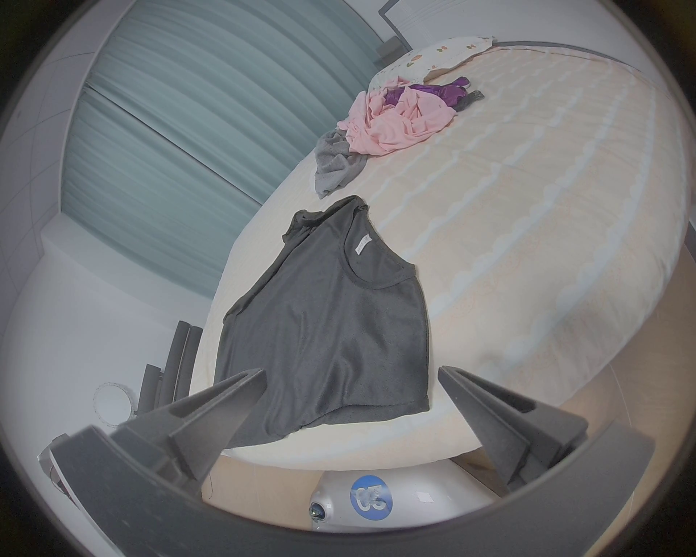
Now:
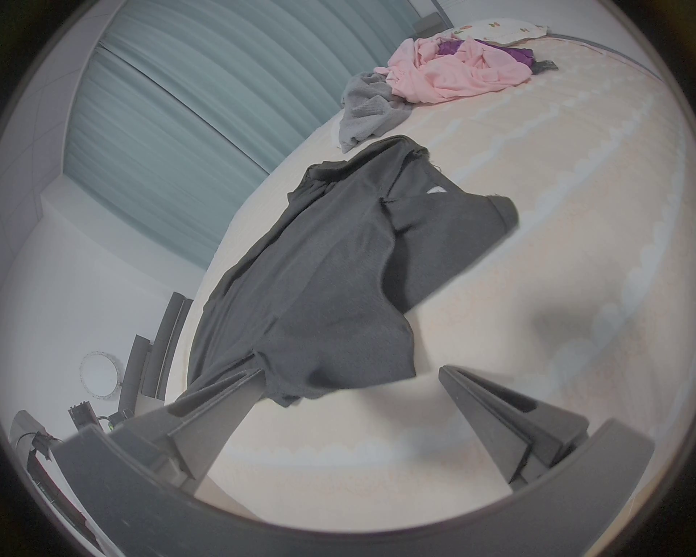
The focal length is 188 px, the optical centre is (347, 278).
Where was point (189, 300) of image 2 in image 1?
[197, 328]
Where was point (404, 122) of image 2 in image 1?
[359, 175]
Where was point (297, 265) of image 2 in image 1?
[295, 288]
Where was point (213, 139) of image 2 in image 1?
[207, 177]
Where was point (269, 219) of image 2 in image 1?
[269, 253]
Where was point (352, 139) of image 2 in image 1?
[324, 191]
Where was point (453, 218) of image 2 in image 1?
[373, 255]
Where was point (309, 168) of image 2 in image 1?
[295, 214]
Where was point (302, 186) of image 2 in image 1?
[292, 228]
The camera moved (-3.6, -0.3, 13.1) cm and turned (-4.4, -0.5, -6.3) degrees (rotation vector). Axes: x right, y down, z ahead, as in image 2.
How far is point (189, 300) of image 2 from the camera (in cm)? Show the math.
In image 1: (197, 328)
Lens distortion: too large to triangulate
Depth: about 184.4 cm
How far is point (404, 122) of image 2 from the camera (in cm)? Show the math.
In image 1: (359, 175)
Lens distortion: too large to triangulate
Depth: about 25.8 cm
